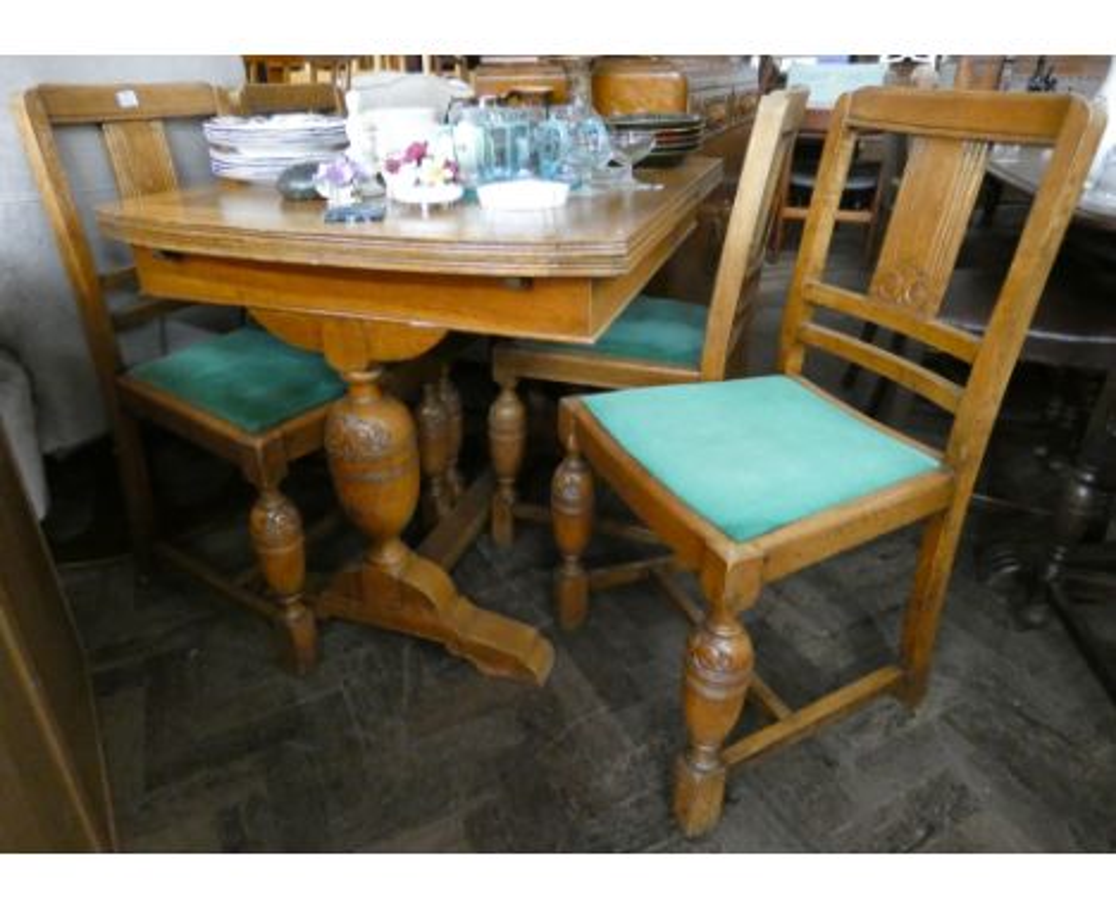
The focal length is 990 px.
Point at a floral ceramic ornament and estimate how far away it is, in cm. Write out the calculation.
Position in the image: (423, 175)
Opposite edges: (385, 168), (463, 189)
Apparent span = √((463 - 385)² + (189 - 168)²) = 81 px
Actual span ≈ 11.5 cm
Depth = focal length · actual span / apparent span = 990 · 11.5 / 81 = 140.6 cm
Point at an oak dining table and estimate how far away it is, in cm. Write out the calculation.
Position in the image: (404, 323)
Opposite edges: (256, 184), (552, 661)
Apparent span = √((552 - 256)² + (661 - 184)²) = 561 px
Actual span ≈ 77.2 cm
Depth = focal length · actual span / apparent span = 990 · 77.2 / 561 = 136.2 cm
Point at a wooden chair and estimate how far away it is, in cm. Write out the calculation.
Position in the image: (819, 447)
Opposite edges: (676, 812), (1019, 96)
Apparent span = √((1019 - 676)² + (812 - 96)²) = 794 px
Actual span ≈ 111.6 cm
Depth = focal length · actual span / apparent span = 990 · 111.6 / 794 = 139.1 cm
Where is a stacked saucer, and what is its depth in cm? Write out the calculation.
Position in the image: (270, 144)
Opposite edges: (211, 151), (346, 137)
Apparent span = √((346 - 211)² + (151 - 137)²) = 136 px
Actual span ≈ 22.9 cm
Depth = focal length · actual span / apparent span = 990 · 22.9 / 136 = 166.7 cm
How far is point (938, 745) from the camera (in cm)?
161.1
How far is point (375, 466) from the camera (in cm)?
155.7
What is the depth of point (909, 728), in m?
1.64
